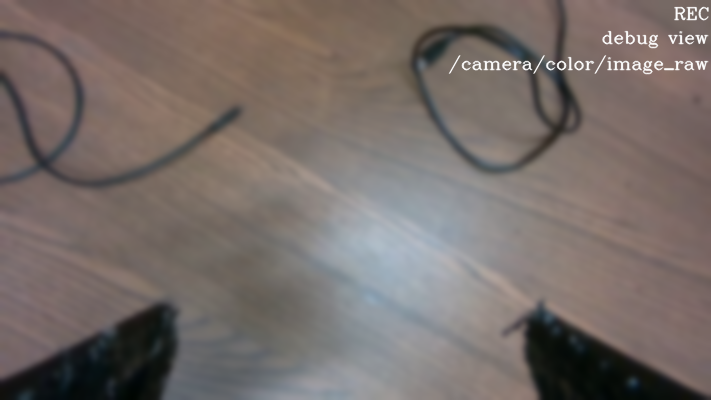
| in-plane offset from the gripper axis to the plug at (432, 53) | Right by 0.081 m / up by 0.044 m. |
